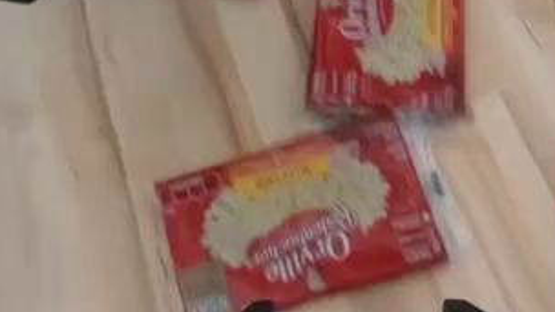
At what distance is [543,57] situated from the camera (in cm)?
40.3

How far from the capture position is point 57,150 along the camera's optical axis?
410 mm

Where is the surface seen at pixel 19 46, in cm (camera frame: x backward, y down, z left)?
(-45.2, -7.8, 18.7)

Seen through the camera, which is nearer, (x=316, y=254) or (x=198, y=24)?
(x=316, y=254)

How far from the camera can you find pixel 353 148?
1.244 feet

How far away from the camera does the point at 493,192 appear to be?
36.4 cm

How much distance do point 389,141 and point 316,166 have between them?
0.159ft

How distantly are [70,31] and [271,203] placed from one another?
206 mm

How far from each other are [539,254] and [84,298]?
27.7cm

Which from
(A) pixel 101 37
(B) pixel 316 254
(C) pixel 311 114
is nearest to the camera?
(B) pixel 316 254

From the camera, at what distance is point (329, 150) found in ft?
1.25

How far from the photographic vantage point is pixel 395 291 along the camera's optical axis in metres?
0.34

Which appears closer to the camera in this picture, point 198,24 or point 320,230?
point 320,230

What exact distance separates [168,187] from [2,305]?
12.5 centimetres

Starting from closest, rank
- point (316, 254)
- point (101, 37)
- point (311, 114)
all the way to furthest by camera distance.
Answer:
1. point (316, 254)
2. point (311, 114)
3. point (101, 37)

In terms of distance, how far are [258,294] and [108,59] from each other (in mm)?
207

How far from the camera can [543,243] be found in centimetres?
34.6

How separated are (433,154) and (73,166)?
0.775ft

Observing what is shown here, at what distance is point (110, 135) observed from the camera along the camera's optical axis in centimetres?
41.0

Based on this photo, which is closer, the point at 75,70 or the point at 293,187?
the point at 293,187

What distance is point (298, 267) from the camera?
34.7 cm

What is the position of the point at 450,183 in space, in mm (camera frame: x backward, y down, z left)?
(-370, 18, -109)

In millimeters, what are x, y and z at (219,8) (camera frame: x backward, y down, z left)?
(-447, -105, 41)
